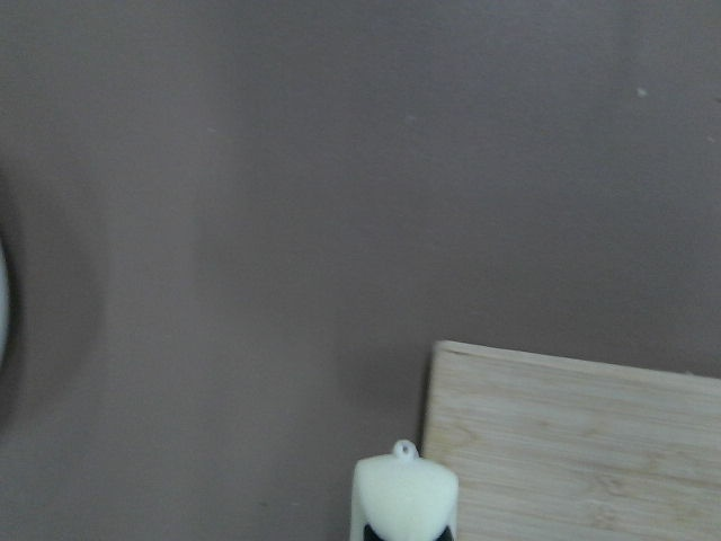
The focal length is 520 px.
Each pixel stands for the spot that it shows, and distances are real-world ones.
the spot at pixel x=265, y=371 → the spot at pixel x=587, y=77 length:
7 inches.
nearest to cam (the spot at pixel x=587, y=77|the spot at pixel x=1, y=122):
The spot at pixel x=587, y=77.
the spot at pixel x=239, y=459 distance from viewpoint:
10 inches.
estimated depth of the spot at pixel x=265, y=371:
9 inches.
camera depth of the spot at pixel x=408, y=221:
9 inches.
